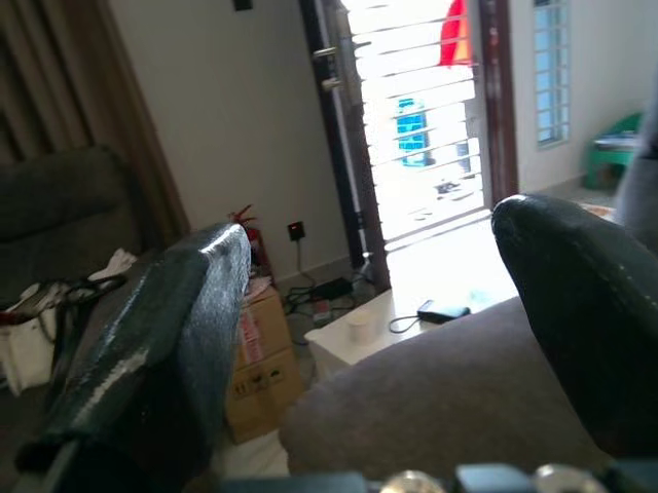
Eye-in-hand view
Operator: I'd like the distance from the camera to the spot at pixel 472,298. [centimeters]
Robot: About 106 cm
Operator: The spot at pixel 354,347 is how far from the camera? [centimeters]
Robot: About 95 cm
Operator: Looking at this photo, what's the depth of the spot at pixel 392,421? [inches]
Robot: About 18 in
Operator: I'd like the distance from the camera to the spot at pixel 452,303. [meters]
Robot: About 1.01 m
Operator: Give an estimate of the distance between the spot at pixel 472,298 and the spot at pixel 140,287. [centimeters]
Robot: About 107 cm
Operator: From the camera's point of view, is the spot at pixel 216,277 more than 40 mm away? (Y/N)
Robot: Y
